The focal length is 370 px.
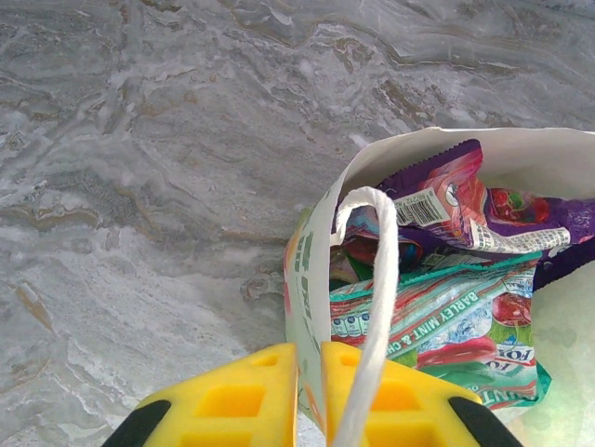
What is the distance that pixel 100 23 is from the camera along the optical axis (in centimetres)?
38.0

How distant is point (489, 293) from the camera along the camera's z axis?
0.197 metres

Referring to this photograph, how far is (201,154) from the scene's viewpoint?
1.255 feet

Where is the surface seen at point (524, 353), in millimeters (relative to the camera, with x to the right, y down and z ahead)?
(121, 70, 196)

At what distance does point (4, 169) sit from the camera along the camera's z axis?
332 millimetres

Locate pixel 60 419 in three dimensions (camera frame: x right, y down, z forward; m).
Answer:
(-0.207, 0.167, 0.309)

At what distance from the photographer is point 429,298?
0.204m

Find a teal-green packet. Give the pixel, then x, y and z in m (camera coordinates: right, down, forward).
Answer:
(437,321), at (0.074, 0.054, 0.200)

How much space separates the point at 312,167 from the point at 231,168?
0.296ft

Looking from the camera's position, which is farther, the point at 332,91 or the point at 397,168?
the point at 332,91

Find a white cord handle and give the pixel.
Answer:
(374,308)

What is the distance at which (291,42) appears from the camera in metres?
0.436

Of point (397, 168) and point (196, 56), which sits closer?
point (397, 168)

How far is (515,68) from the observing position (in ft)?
1.722

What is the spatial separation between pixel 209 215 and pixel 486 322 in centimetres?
27.0

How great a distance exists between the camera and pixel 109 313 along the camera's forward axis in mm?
333

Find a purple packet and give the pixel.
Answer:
(483,199)

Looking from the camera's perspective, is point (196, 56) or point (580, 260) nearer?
point (580, 260)

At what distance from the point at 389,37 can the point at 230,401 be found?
0.507 metres

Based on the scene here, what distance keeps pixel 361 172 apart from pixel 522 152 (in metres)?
0.090
